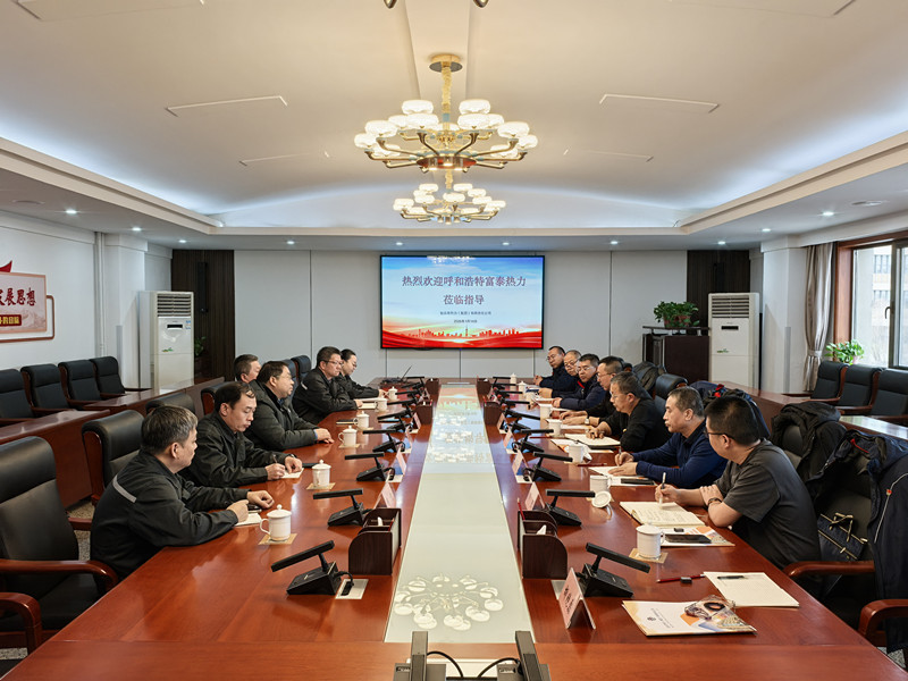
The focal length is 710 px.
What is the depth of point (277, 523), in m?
2.67
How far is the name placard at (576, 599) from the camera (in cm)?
202.5
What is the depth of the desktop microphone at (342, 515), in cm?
282.1
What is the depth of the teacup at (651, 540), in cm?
245.4
